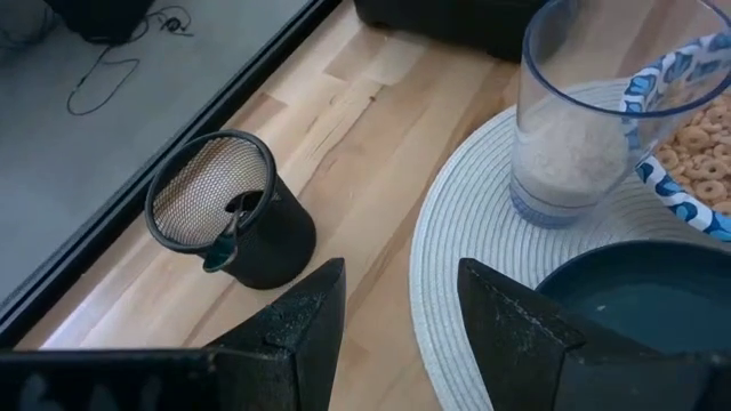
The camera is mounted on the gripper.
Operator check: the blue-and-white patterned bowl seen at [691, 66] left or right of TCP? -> right
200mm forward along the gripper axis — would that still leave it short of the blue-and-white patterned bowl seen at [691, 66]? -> no
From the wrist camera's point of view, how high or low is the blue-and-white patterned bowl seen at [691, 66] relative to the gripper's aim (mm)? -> up 60
